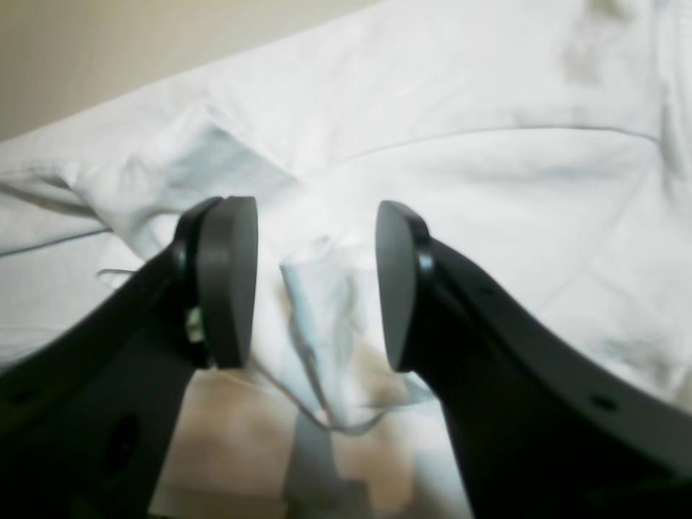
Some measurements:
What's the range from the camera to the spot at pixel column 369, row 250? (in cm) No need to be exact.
about 20 cm
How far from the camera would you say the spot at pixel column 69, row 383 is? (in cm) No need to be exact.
about 5 cm
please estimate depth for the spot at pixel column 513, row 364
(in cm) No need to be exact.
about 6 cm
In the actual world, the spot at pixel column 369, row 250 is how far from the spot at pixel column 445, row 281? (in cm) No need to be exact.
about 11 cm
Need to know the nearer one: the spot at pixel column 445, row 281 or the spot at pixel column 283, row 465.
the spot at pixel column 445, row 281
